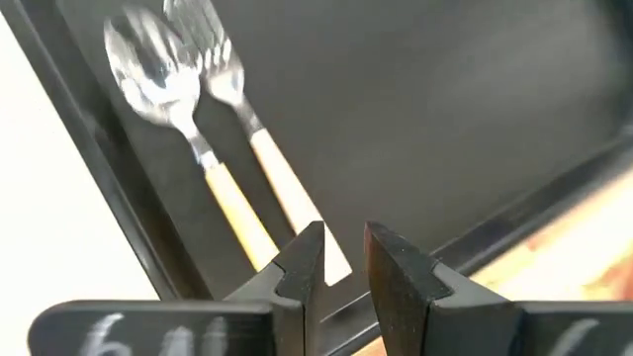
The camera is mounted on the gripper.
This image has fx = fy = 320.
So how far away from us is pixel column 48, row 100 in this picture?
18.1 cm

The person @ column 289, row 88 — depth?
not in the image

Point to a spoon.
column 223, row 193

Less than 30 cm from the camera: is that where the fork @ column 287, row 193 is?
yes

